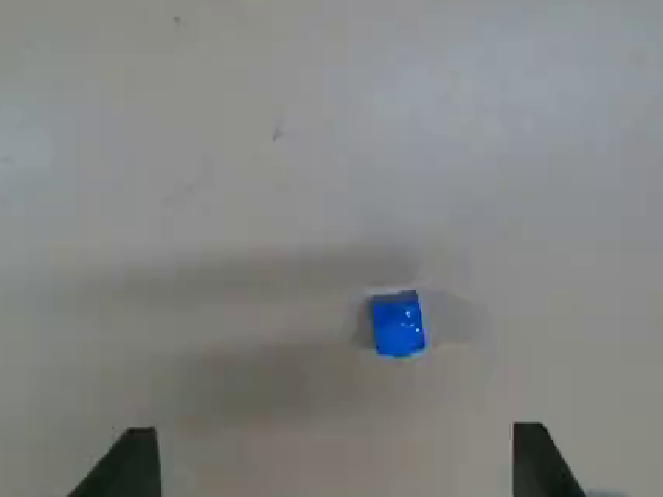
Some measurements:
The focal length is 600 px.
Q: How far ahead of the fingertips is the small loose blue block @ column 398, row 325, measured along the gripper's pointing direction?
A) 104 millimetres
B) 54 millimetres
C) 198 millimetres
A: C)
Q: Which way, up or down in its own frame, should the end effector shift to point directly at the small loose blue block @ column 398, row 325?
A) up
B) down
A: B)
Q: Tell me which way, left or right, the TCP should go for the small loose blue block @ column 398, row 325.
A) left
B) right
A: B)
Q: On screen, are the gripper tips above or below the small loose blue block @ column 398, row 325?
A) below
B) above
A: A)
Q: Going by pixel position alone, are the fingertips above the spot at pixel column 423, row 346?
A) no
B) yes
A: A)
